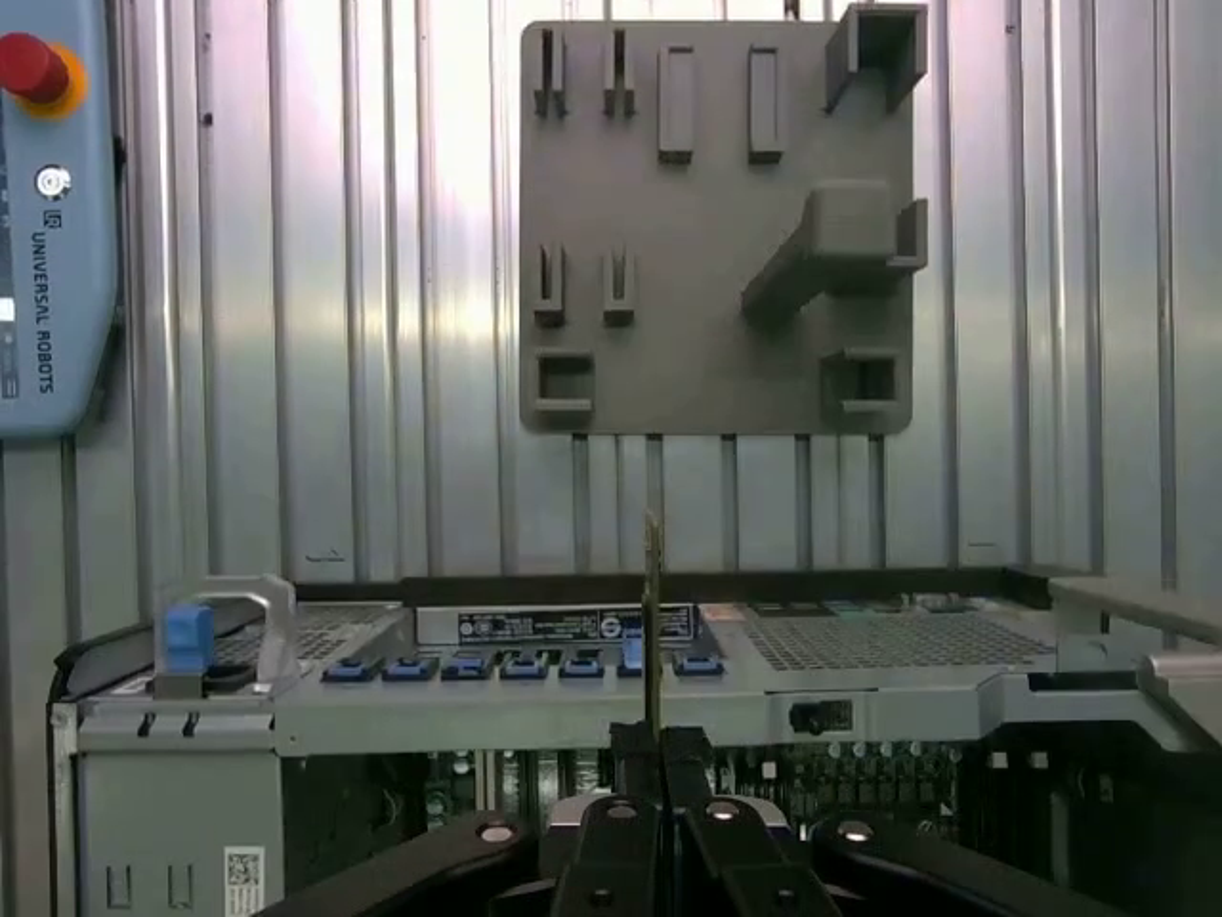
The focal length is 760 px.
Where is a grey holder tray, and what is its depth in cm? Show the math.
Position in the image: (722, 228)
Endpoints: (520, 220), (925, 220)
Apparent size = 925 − 520 = 405 px
Real size ≈ 20.2 cm
Distance from the camera = focal length × real size / apparent size = 760 × 20.2 / 405 = 37.9 cm
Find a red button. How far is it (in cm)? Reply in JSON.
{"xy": [31, 67], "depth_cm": 35.2}
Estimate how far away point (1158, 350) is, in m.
0.405
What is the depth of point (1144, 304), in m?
0.404
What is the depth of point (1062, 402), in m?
0.405
